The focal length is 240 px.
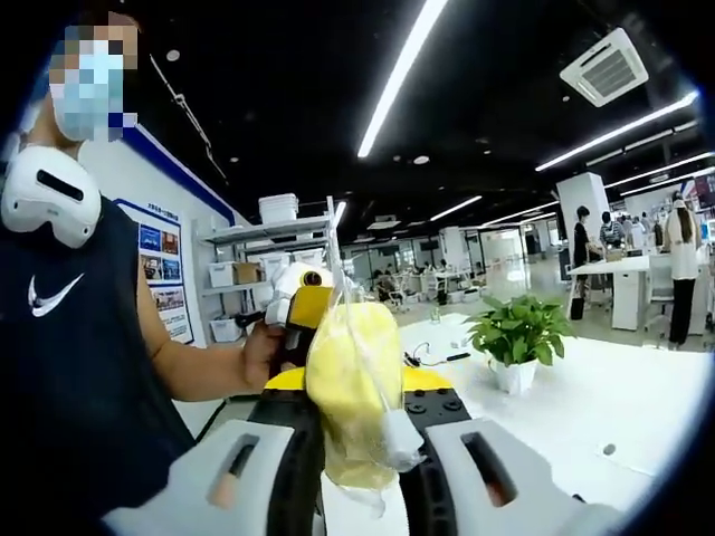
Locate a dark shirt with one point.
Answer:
(67, 369)

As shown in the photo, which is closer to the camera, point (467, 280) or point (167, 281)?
point (167, 281)

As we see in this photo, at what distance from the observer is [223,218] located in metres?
2.95

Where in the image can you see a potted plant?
(516, 335)

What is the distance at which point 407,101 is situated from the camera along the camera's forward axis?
1.89 meters

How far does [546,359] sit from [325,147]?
2.92 metres

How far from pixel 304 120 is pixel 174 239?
1.71 meters

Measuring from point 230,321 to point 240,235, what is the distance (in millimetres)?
900

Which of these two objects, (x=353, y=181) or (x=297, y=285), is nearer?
(x=297, y=285)

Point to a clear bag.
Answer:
(355, 385)

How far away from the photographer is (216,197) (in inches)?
105.24

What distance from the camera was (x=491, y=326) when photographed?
622 mm

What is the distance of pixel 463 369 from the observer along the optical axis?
863 mm

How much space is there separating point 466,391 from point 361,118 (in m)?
2.48

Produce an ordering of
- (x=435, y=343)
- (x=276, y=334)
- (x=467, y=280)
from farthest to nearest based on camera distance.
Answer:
(x=467, y=280)
(x=435, y=343)
(x=276, y=334)

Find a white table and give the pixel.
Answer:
(626, 413)

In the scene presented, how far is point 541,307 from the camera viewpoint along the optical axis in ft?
1.79

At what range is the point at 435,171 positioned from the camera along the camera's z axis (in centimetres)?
365.7

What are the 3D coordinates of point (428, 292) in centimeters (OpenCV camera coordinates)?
(180.1, 73.9, 592.7)

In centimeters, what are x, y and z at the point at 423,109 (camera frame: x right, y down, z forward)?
(68.1, -161.7, 203.0)

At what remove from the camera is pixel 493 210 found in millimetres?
5250
